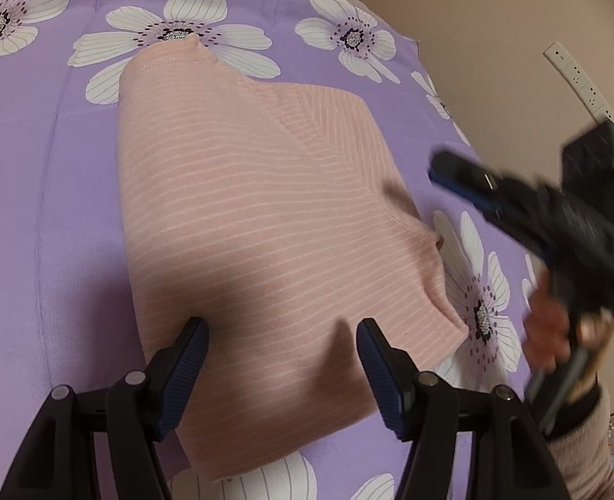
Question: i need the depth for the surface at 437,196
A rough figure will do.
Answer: around 12 inches

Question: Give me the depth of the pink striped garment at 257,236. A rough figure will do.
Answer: around 5 inches

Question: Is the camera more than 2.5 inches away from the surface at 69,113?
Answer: yep

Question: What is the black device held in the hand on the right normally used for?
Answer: It is used for gripping and picking things up.

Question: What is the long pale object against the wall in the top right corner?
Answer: A power strip

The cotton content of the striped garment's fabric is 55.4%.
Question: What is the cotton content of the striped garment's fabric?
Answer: The striped garment's fabric is 55.4% cotton.

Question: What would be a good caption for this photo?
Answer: Folded pink garment on a purple floral cloth

